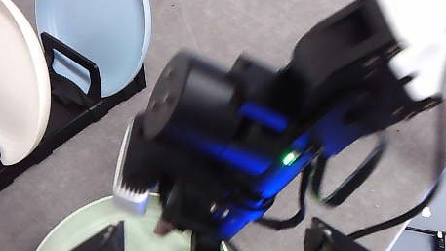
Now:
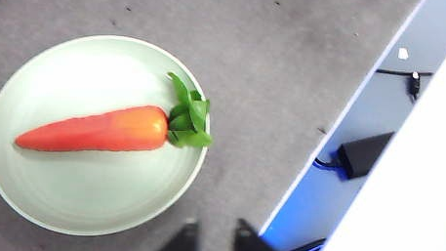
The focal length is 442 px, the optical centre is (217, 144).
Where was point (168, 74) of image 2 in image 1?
hidden
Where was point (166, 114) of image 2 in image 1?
out of view
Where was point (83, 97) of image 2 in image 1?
hidden
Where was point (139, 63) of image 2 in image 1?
hidden
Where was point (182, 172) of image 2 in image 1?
out of view
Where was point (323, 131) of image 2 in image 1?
out of view
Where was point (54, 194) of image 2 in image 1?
out of view
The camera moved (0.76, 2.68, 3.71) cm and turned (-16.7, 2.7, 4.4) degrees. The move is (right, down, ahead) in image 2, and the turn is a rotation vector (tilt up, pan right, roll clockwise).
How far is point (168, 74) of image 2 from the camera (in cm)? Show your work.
In image 1: hidden, so can't triangulate
Depth by eye ≈ 44.1 cm
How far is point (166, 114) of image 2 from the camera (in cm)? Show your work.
In image 1: out of view, so can't triangulate
Depth by eye ≈ 43.0 cm
